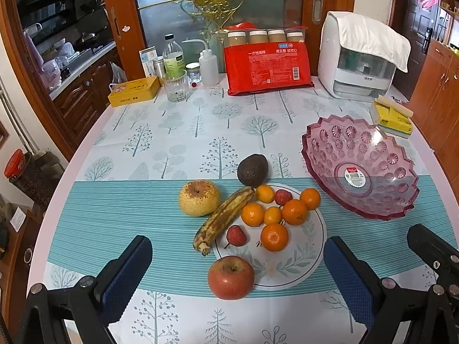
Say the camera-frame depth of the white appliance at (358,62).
It's 48.8 cm away.
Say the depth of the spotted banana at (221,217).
It's 33.8 cm away.
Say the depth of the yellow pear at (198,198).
It's 33.1 cm away.
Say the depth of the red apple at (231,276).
It's 25.9 cm away.
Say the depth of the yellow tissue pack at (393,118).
It's 46.6 cm away.
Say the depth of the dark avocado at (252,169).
It's 37.2 cm away.
